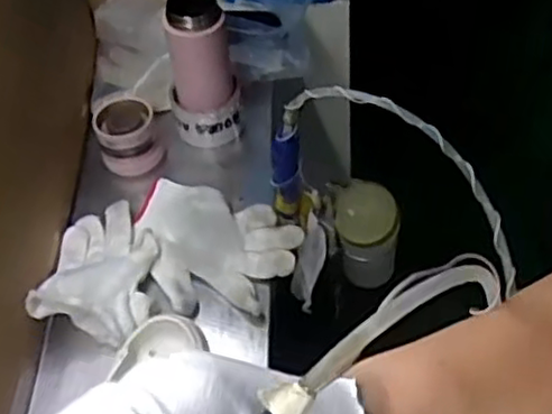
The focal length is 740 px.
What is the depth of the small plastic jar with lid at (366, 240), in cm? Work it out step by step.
Endpoints: (362, 179), (369, 289)
Physical size: about 13.2 cm
Size in pixels = sqrt((369 - 362)^2 + (289 - 179)^2) = 110 px
Distance = focal length * physical size / size in pixels = 740 * 13.2 / 110 = 88.8 cm
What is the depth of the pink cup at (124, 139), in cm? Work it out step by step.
Endpoints: (114, 93), (140, 176)
Physical size: about 10.0 cm
Size in pixels = sqrt((140 - 114)^2 + (176 - 93)^2) = 87 px
Distance = focal length * physical size / size in pixels = 740 * 10.0 / 87 = 85.1 cm
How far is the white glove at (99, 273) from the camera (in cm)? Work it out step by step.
Endpoints: (122, 200), (52, 315)
Physical size: about 13.2 cm
Size in pixels = sqrt((122 - 52)^2 + (315 - 200)^2) = 135 px
Distance = focal length * physical size / size in pixels = 740 * 13.2 / 135 = 72.4 cm
